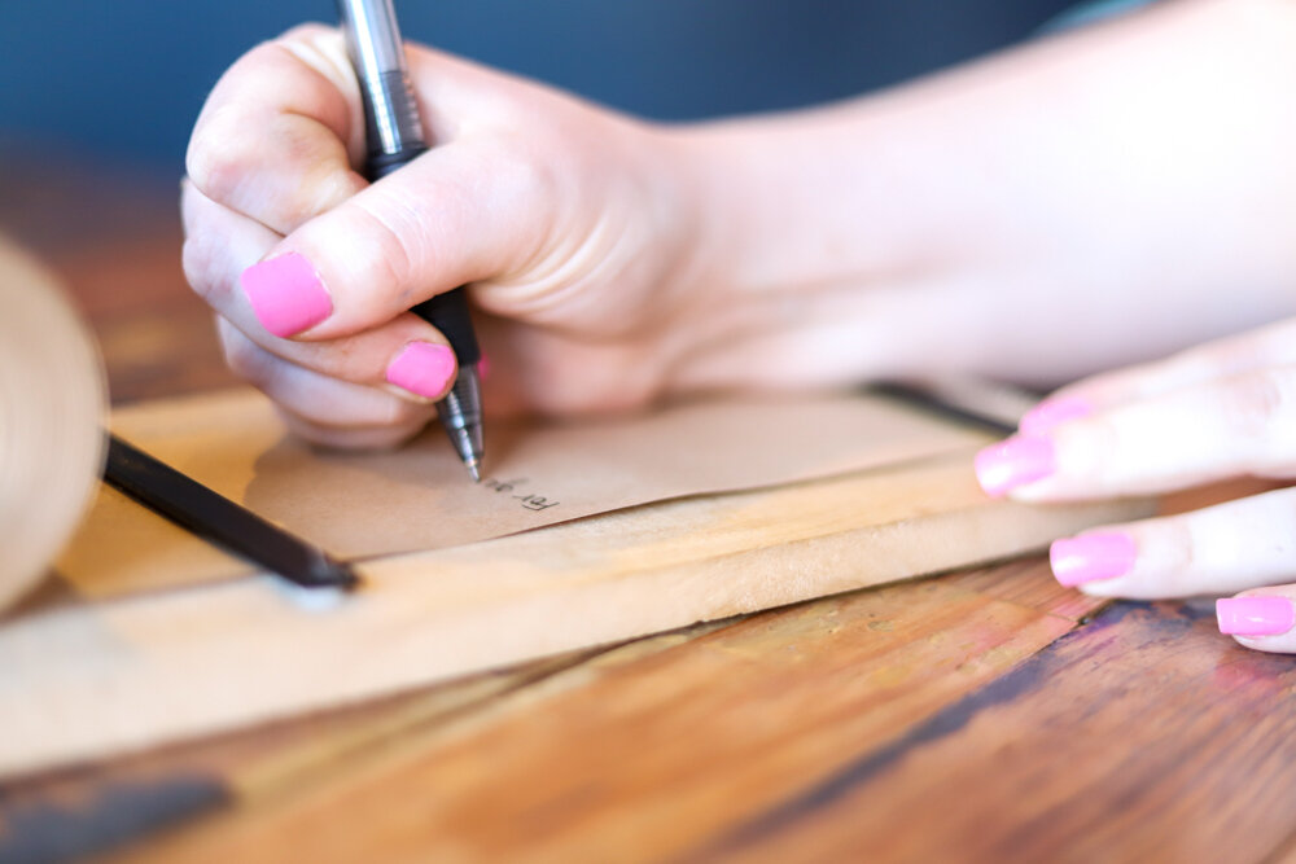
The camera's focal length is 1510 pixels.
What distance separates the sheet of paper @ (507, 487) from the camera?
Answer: 0.267 metres
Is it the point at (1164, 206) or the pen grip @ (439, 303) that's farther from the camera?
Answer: the point at (1164, 206)
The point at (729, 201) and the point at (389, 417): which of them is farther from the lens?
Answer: the point at (729, 201)
